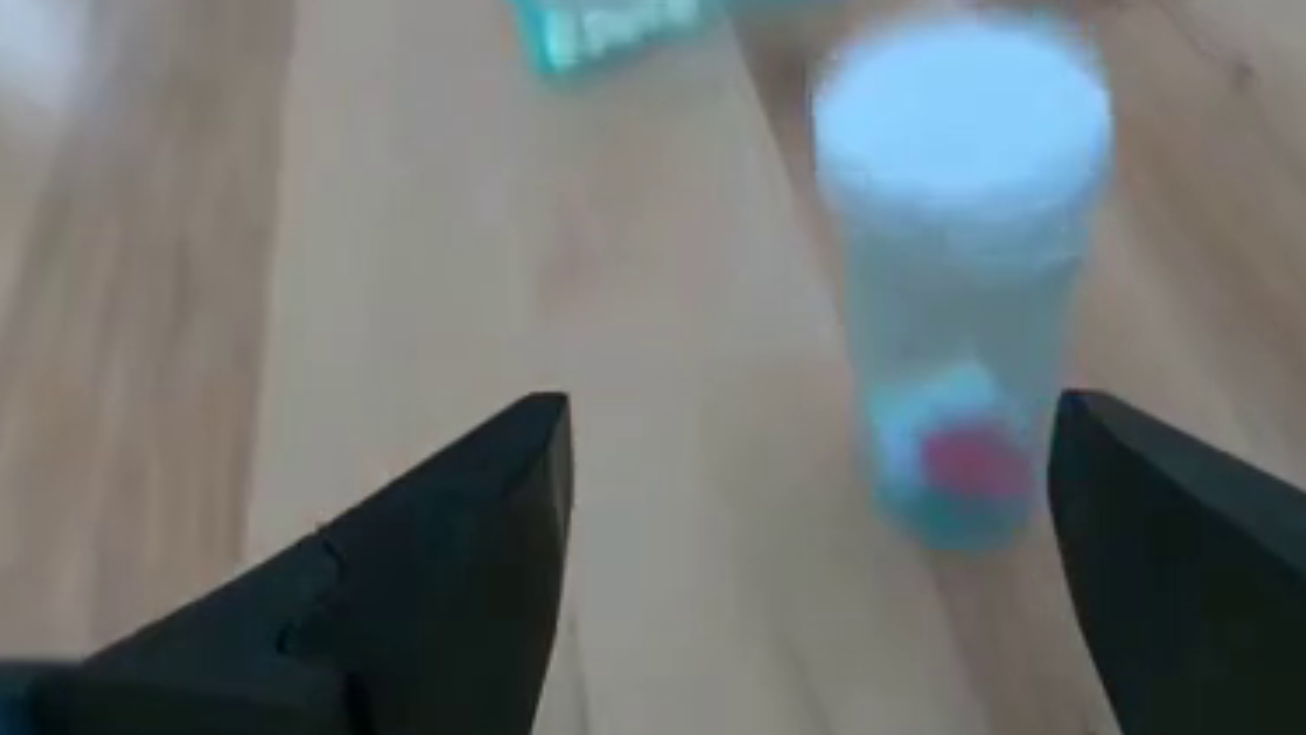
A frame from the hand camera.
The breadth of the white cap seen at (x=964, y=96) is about 2.7 centimeters.
